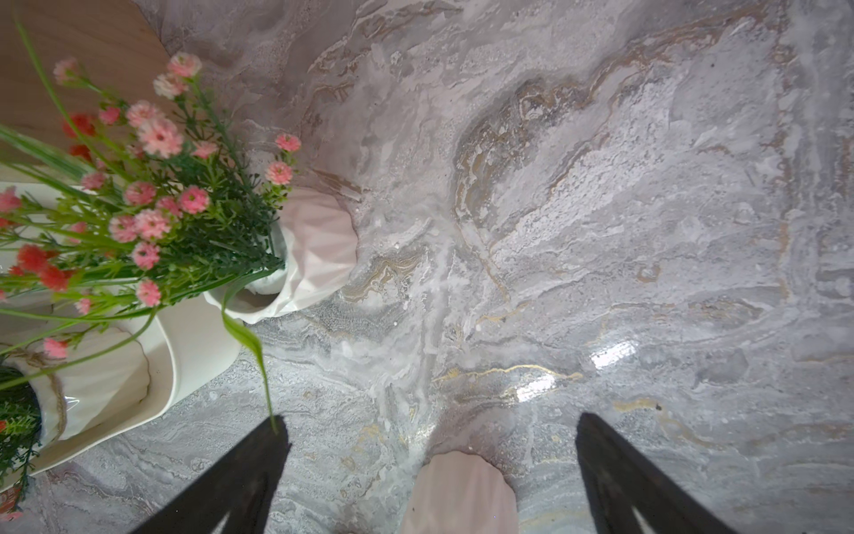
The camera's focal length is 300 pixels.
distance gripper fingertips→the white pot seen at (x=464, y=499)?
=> About 6.6in.
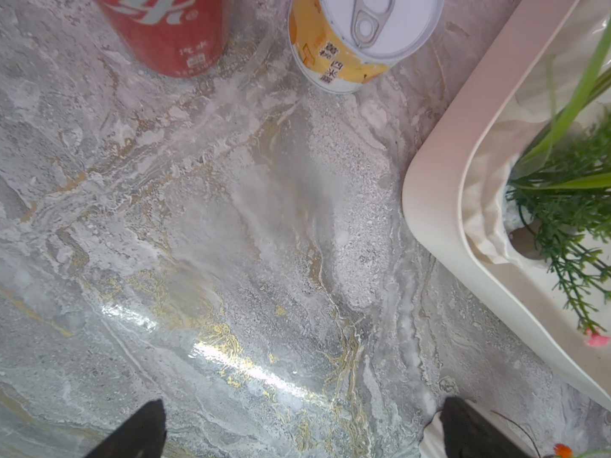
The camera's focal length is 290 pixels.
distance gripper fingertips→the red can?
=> About 6.0in.
